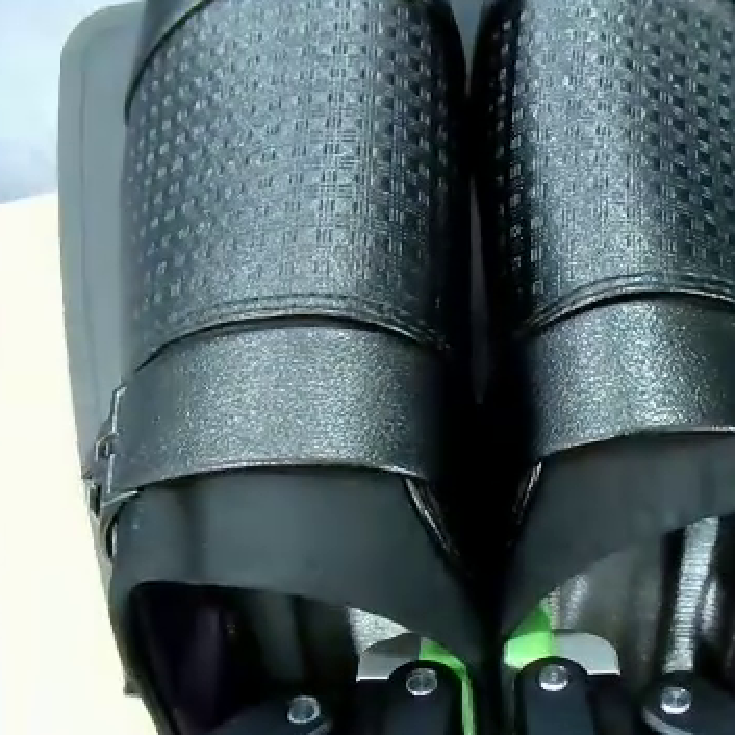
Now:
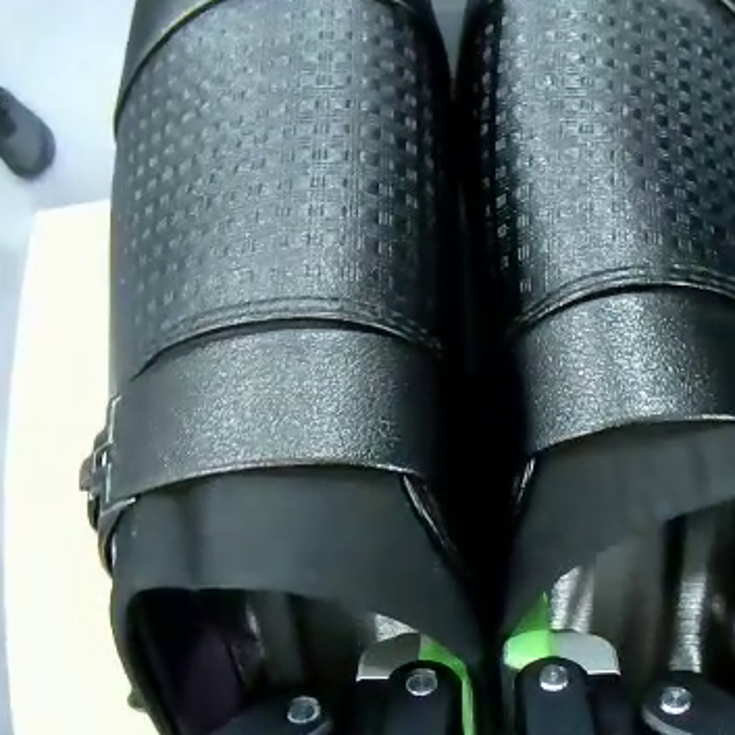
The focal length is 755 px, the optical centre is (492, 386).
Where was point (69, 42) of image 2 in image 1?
out of view
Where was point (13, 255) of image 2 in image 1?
out of view
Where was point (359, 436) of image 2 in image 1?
moved
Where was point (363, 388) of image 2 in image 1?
moved
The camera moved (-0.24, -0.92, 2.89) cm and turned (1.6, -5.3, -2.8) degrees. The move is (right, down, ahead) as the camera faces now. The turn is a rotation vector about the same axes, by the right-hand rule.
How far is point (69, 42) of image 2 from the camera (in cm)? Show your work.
In image 1: out of view, so can't triangulate
Estimated depth ≈ 129.7 cm
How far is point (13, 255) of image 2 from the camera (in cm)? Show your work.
In image 1: out of view, so can't triangulate
Estimated depth ≈ 123.2 cm
